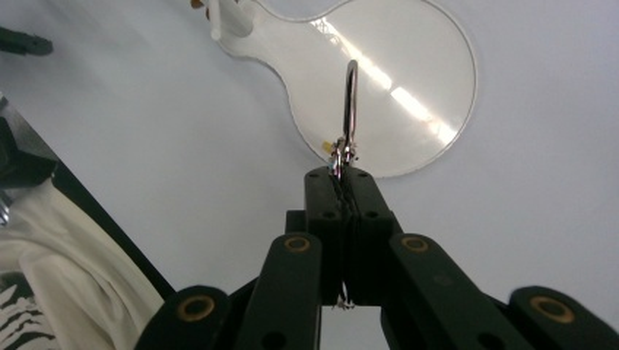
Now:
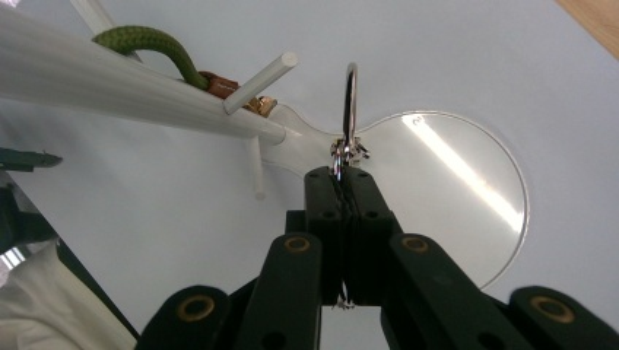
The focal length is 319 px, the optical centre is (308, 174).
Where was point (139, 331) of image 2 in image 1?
[128, 232]
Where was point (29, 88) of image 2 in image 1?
moved
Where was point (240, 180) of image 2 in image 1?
[215, 77]
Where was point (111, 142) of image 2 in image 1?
[95, 52]
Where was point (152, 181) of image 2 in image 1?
[134, 86]
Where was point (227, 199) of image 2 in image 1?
[203, 96]
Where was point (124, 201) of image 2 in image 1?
[109, 108]
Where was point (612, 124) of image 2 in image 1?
out of view
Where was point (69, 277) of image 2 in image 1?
[64, 202]
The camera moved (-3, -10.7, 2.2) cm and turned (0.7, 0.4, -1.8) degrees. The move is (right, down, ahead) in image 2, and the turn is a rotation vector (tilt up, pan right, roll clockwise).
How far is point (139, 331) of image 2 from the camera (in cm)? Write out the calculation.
Same point in image 1: (128, 232)
Lens distortion: small
Corrected for the turn = (128, 232) rotated by (-0.7, -0.4, 1.8) degrees = (123, 231)
Shift in y = 231 - 331 = -100 px
Pixels from centre = 231 - 174 = 57 px
Depth = (focal length * move down - pixels from centre * move ahead) / shift = (319 * (-10.7) - 57 * 2.2) / (-100) = (-3413.3 - 125.4) / (-100) = -3538.7 / (-100) = 35.4 cm
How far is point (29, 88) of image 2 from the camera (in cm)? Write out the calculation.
Same point in image 1: it moved, so can't triangulate
Estimated depth ~ 7.1 cm
